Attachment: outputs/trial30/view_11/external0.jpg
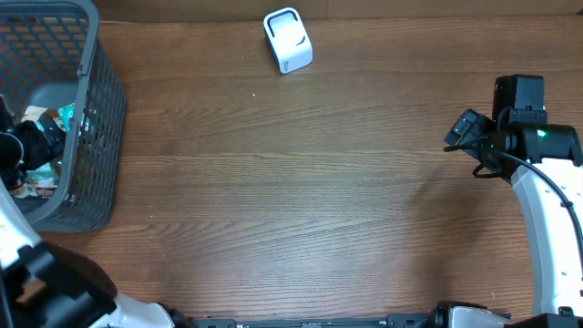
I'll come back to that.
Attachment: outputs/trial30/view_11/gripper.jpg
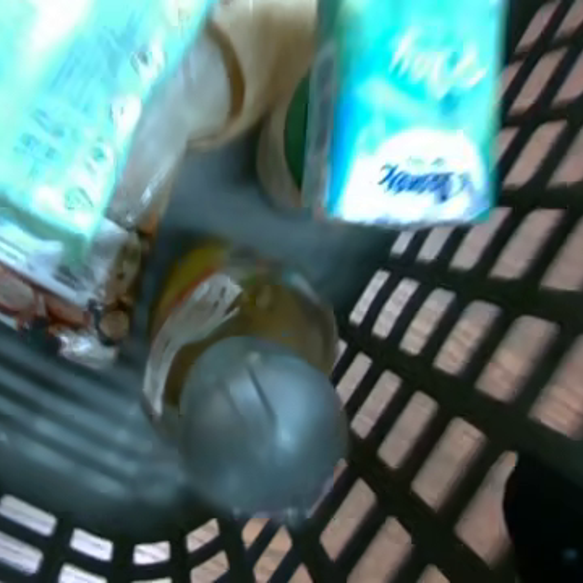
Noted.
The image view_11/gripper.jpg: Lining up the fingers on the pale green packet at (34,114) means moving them 3 inches left and 2 inches up.
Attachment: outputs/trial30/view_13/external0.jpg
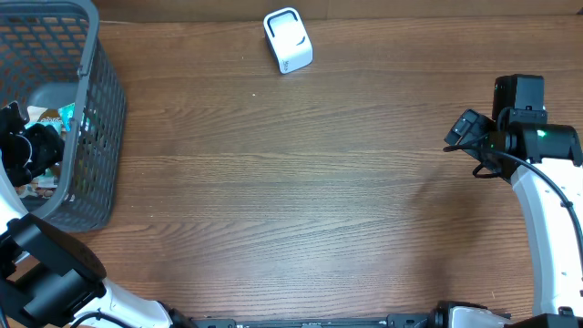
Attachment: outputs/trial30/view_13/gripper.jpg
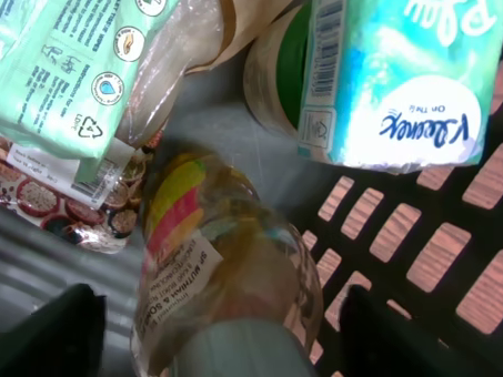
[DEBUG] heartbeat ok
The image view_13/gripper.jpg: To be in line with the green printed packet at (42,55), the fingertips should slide 3 inches left.
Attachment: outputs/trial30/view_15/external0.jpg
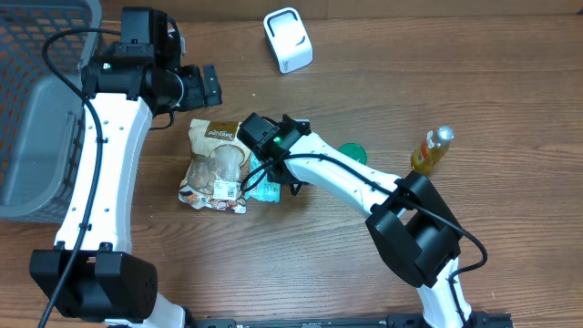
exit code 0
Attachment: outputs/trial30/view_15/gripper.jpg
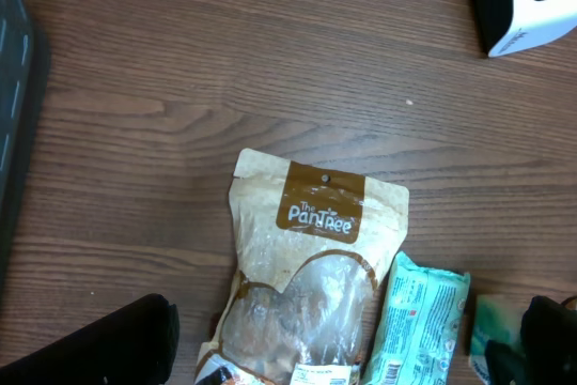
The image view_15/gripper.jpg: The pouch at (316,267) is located 8 inches from the end effector's fingertips.
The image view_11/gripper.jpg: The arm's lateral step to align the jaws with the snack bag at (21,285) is 4 inches left.
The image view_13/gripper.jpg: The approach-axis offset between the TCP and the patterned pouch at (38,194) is 4 inches.
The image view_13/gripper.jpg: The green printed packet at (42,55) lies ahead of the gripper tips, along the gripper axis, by 4 inches.
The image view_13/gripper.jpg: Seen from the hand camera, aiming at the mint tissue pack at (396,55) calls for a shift up.
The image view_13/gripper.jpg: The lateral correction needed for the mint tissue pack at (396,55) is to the right.
